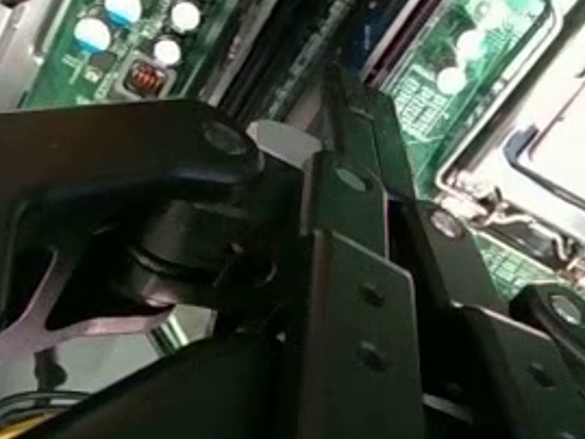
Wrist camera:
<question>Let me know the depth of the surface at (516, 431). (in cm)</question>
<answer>around 8.7 cm</answer>
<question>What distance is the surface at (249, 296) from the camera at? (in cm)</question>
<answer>around 11.6 cm</answer>
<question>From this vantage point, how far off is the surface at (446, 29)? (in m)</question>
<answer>around 0.185 m</answer>
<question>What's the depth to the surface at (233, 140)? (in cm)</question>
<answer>around 11.9 cm</answer>
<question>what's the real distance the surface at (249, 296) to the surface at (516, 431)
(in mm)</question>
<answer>around 42 mm</answer>
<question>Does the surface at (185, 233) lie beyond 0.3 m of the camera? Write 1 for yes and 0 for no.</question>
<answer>0</answer>
